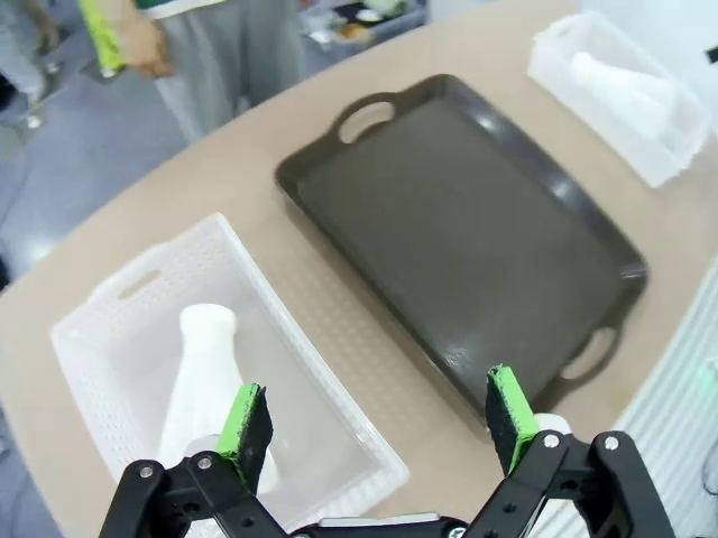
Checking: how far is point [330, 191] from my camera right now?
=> 17.9 inches.
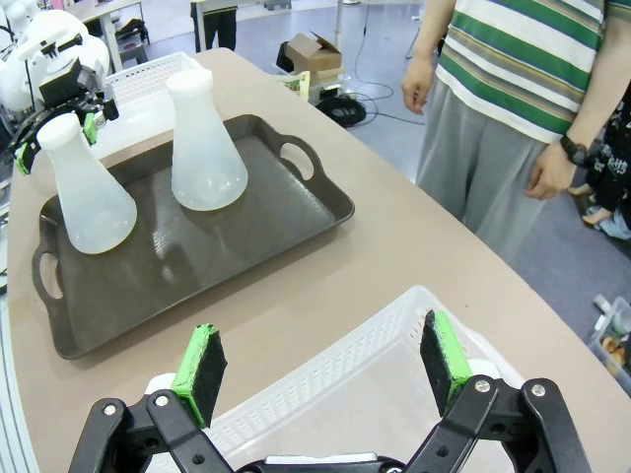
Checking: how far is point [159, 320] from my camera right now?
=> 14.1 inches.
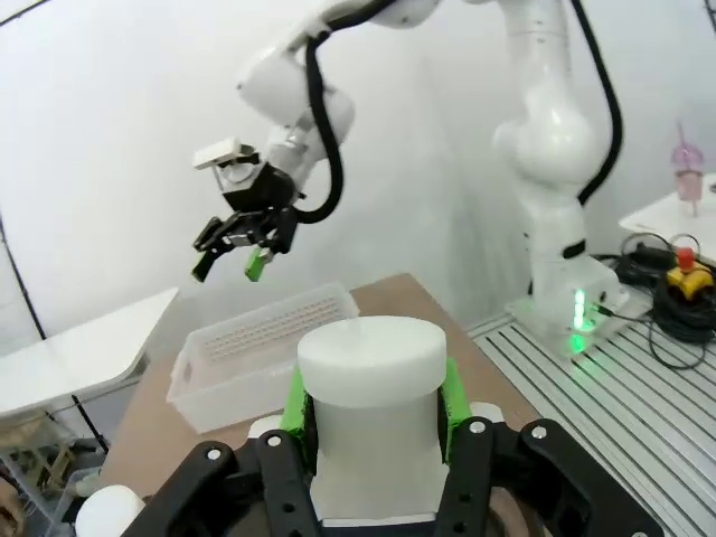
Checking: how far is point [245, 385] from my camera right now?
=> 19.7 inches.
